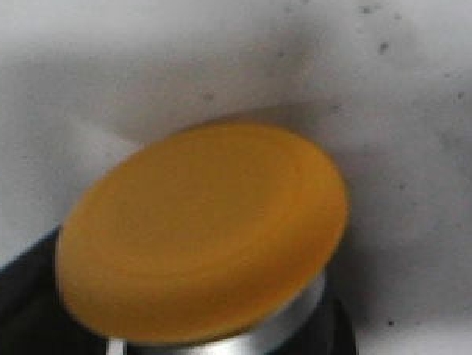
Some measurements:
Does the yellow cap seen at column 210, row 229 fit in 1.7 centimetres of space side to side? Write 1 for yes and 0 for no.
0
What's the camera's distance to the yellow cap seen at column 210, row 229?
93 millimetres
